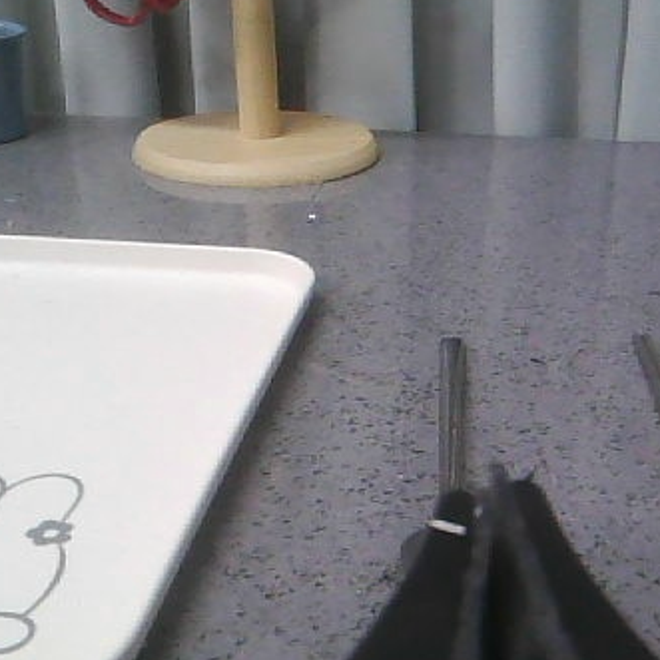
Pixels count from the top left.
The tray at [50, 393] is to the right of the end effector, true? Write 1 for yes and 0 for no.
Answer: 0
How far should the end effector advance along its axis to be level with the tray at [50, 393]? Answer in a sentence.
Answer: The forward distance from the fingertips along the approach axis to the tray at [50, 393] is 20.2 cm.
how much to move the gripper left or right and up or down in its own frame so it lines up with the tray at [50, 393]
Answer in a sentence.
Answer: To center the tray at [50, 393] on the tool axis, the gripper moves 14.8 cm to the left and 7.7 cm down.
